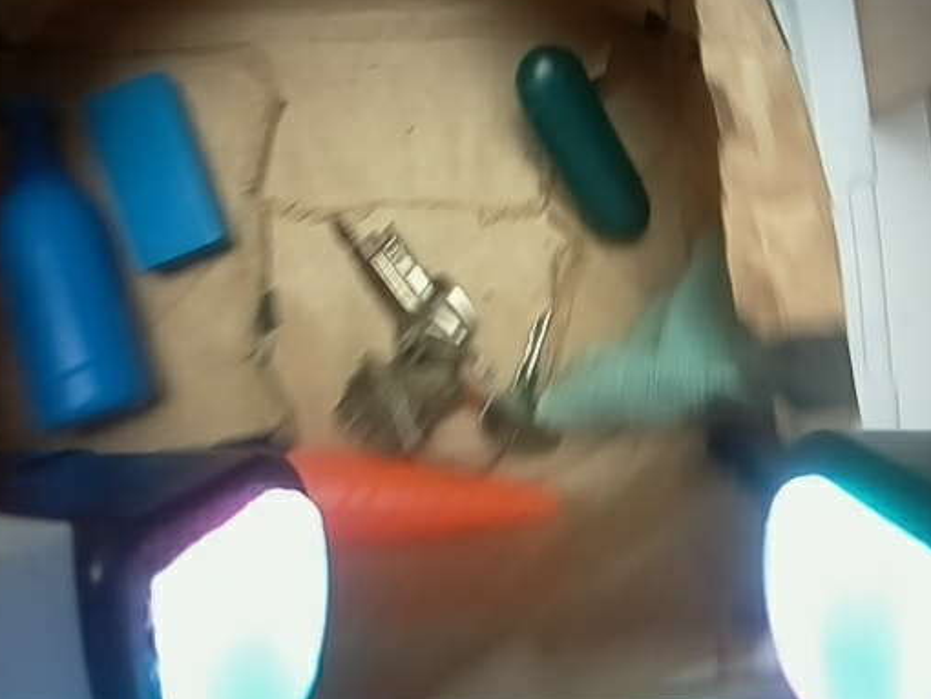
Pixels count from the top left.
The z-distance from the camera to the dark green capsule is 20.5 centimeters.
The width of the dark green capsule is 2.4 centimeters.
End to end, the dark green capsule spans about 7.4 centimeters.
